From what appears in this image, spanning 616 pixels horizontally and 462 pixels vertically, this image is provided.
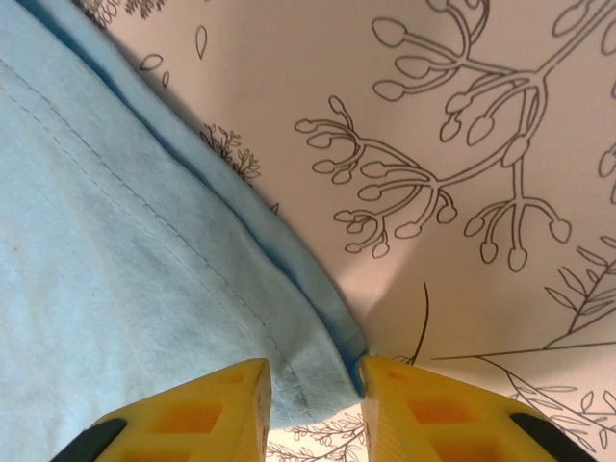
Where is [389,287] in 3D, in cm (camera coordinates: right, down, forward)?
(1.8, 1.3, 8.6)

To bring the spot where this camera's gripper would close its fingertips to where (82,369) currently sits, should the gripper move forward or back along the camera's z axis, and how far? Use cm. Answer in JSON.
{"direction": "forward", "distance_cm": 5.4}

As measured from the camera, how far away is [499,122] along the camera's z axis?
0.064 meters

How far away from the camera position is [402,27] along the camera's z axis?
62mm

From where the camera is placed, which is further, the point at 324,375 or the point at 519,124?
the point at 324,375

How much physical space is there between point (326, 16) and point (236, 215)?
0.154ft

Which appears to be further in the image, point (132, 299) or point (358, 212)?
point (132, 299)

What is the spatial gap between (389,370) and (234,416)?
0.035 metres

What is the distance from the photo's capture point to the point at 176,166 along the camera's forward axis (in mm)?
88

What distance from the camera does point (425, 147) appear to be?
7.0 cm

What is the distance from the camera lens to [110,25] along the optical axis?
0.266 feet

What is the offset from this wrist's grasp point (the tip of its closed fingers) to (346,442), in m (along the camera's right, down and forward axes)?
(0.010, 0.030, 0.023)

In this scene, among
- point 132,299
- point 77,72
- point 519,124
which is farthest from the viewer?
point 132,299

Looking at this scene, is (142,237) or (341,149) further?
(142,237)

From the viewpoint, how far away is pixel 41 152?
0.100 metres

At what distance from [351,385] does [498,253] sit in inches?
1.98

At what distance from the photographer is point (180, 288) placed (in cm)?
10.2

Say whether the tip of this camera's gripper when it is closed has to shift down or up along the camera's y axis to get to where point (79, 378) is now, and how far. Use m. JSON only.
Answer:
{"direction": "down", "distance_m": 0.025}

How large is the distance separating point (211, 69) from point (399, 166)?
44mm

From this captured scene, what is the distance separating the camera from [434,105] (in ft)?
0.217

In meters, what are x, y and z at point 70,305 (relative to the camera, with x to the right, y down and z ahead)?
(-0.085, 0.027, 0.132)

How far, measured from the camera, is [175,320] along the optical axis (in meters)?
0.108

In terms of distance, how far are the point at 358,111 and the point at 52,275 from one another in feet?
0.390

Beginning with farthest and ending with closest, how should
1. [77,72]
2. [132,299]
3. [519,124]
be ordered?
1. [132,299]
2. [77,72]
3. [519,124]

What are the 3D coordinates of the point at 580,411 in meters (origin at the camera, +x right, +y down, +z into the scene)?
(0.060, 0.040, 0.083)

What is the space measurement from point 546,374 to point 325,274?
53mm

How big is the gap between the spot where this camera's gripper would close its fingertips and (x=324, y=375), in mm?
6
